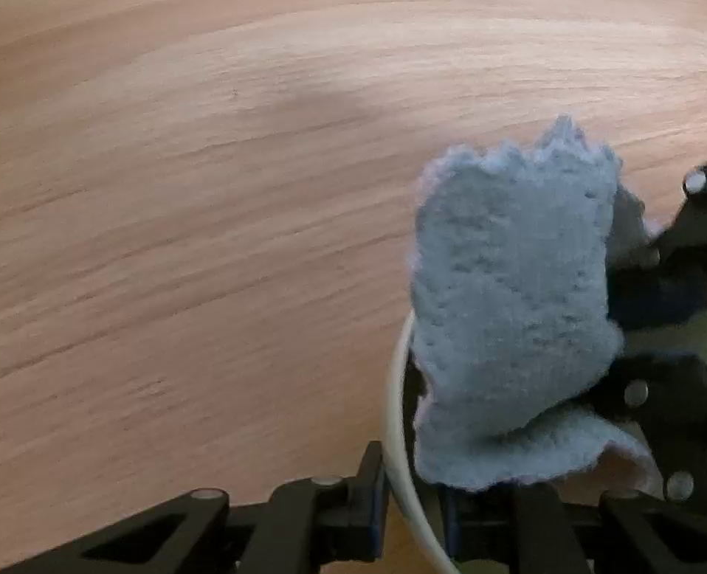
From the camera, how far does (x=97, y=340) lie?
0.551 feet

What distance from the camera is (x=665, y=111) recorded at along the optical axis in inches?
11.50

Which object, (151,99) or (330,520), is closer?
(330,520)

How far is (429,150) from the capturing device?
229mm

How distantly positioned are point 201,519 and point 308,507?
1.8 centimetres

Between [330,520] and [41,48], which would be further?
[41,48]

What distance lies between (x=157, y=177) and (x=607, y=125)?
226 mm

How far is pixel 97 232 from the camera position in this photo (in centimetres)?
18.2

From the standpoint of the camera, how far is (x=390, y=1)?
0.264 metres

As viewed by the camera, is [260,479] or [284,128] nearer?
[260,479]

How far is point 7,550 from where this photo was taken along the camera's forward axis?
0.135 meters

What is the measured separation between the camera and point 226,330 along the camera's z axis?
0.590 ft

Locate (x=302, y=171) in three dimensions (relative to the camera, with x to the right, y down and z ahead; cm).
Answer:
(-2.0, -4.5, 21.1)

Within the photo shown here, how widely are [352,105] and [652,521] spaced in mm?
199

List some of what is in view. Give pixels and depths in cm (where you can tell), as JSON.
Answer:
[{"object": "round wooden table", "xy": [192, 171], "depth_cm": 20.0}, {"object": "cream bowl", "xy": [396, 407]}]

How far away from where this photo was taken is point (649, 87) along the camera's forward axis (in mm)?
297

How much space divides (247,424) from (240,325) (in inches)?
1.30

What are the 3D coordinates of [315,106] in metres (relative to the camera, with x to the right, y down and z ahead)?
(-0.017, -0.076, 0.224)
